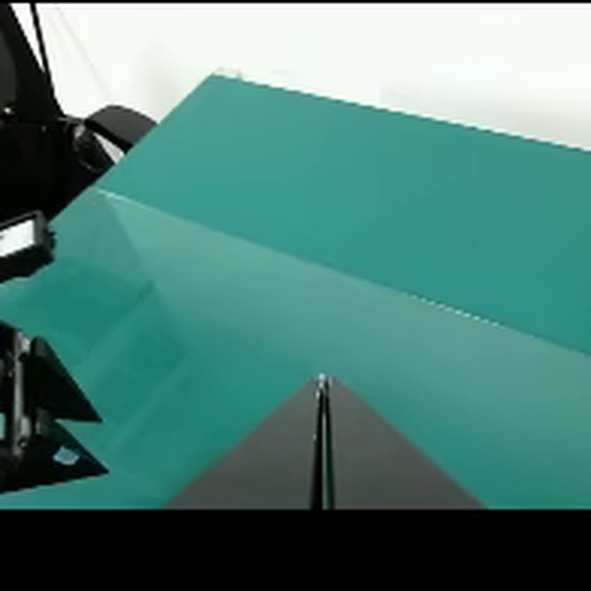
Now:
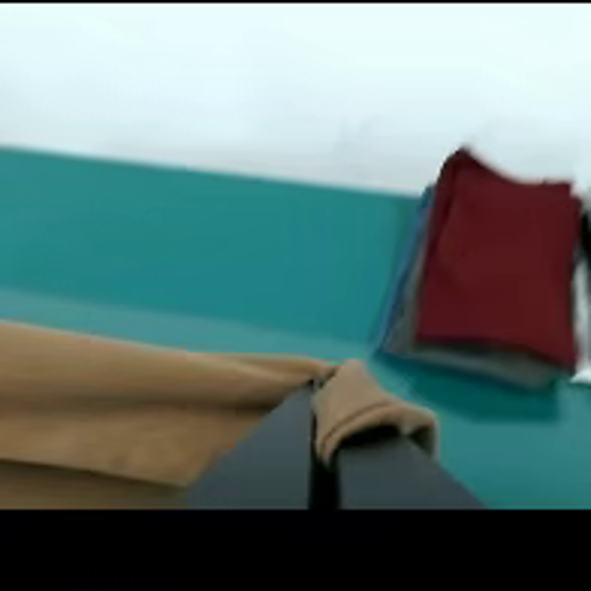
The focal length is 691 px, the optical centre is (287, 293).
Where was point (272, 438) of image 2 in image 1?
on the gripper
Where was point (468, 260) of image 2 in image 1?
out of view
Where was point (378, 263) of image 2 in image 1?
out of view
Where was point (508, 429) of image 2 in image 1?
out of view
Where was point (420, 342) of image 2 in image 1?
out of view
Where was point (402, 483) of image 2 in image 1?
on the gripper
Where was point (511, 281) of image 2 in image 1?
out of view
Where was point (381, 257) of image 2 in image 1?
out of view
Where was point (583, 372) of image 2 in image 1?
out of view
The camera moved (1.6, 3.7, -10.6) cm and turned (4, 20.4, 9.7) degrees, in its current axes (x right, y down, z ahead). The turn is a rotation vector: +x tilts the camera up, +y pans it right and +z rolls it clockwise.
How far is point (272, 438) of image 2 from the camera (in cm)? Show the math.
Same point in image 1: it moves with the camera, so can't triangulate
Depth by eye: about 13.5 cm
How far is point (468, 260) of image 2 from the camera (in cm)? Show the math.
Same point in image 1: out of view, so can't triangulate
Depth by eye: about 83.2 cm
